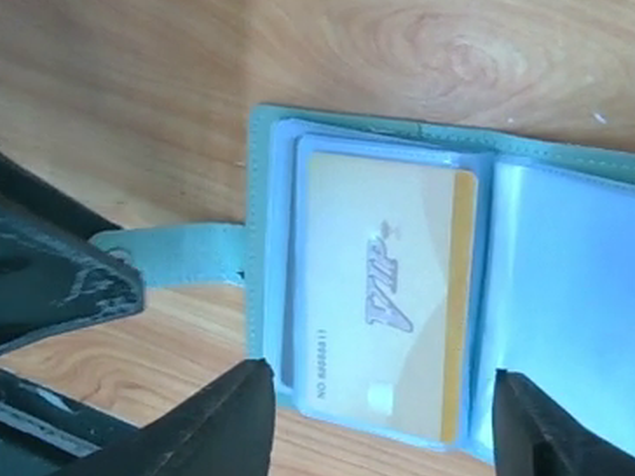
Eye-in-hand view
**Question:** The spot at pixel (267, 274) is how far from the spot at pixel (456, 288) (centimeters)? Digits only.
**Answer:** 6.9

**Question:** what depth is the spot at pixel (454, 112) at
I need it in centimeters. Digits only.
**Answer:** 21.8

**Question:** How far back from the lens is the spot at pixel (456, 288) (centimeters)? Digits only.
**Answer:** 21.5

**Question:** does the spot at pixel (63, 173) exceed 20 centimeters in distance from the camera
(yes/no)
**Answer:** yes

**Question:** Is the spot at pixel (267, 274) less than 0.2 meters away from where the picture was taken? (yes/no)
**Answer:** no

